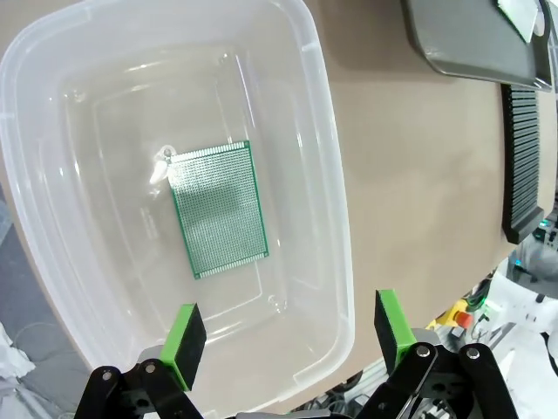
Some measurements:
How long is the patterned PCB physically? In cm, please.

I'd put the patterned PCB at 12.1 centimetres.

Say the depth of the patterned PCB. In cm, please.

Approximately 29.5 centimetres.

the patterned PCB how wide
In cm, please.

It measures about 8.2 centimetres.

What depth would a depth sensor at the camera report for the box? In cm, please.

About 24.7 centimetres from the camera.

